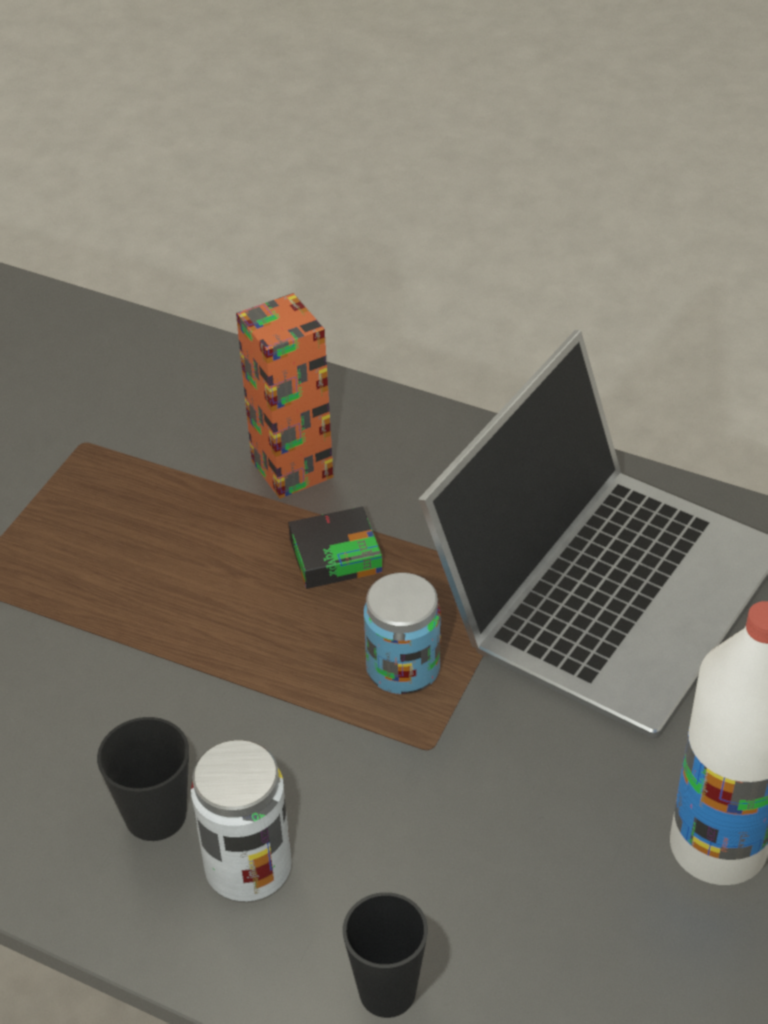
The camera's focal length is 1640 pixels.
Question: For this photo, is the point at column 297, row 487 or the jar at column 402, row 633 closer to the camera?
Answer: jar at column 402, row 633

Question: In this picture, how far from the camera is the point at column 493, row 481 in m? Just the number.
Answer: 1.63

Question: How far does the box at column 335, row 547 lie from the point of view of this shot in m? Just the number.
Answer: 1.72

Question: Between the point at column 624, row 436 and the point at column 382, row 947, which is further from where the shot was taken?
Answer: point at column 624, row 436

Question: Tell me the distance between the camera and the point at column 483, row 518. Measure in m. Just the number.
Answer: 1.62

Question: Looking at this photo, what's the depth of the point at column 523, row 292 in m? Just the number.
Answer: 3.29

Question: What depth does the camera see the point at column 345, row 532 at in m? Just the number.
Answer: 1.74

